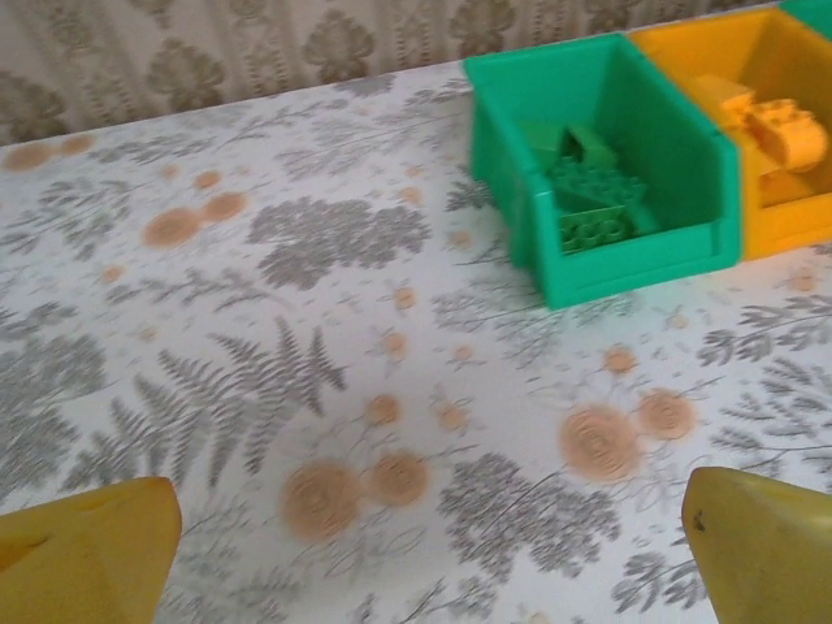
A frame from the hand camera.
Input: How far does the orange bin seen at 787,228 sit from the gripper fingertips? In inches, please. Just the number.
Output: 12.0
